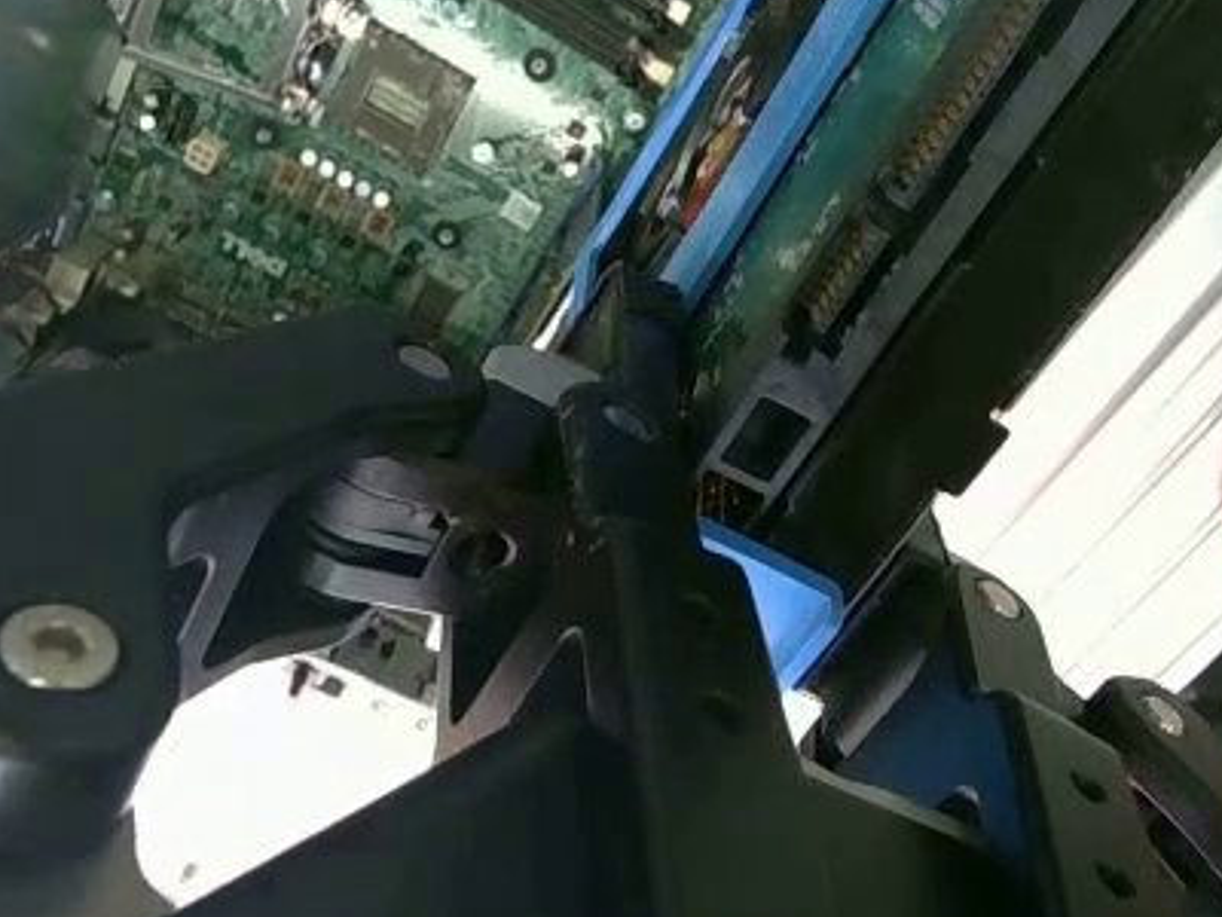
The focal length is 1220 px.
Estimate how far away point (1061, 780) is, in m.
0.096
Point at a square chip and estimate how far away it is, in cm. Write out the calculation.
Location: (404, 99)
Edges: (349, 69), (449, 128)
Size in pixels = √((449 − 349)² + (128 − 69)²) = 116 px
Real size ≈ 4.0 cm
Depth = focal length × real size / size in pixels = 1220 × 4.0 / 116 = 42.1 cm
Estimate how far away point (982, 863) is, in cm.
9.3
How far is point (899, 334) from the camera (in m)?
0.126
